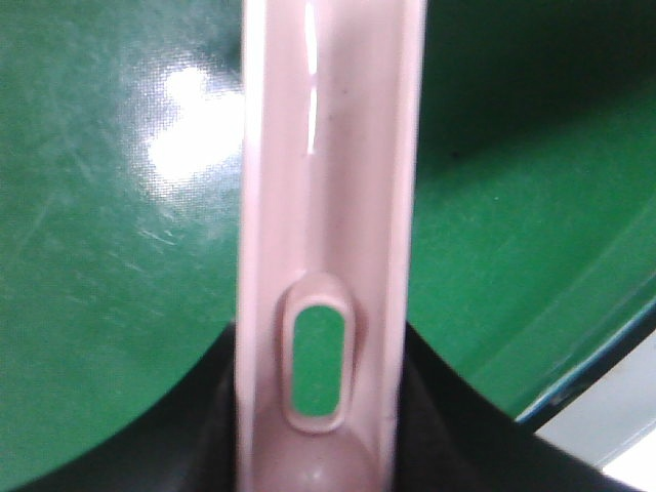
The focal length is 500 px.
Give the depth of the surface at (201, 379) relative to the camera.
The depth is 0.089 m.
Can you tell how far the surface at (63, 212) is from the camera?
Somewhere near 0.201 m.
Which sits closer to the camera, the surface at (383, 67) or the surface at (522, 317), in this frame?
The surface at (383, 67) is in front.
How far off is the surface at (411, 150) from whoever took this picture?
Depth: 0.096 m.
